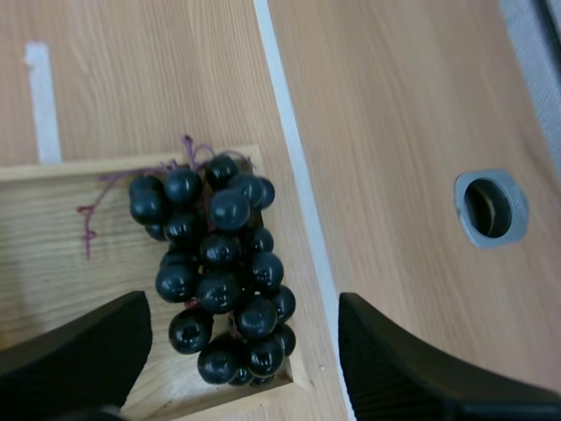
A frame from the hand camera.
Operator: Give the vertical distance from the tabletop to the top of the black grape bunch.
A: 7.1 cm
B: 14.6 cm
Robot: A
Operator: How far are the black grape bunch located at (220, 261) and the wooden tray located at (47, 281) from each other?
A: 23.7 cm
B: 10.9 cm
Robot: B
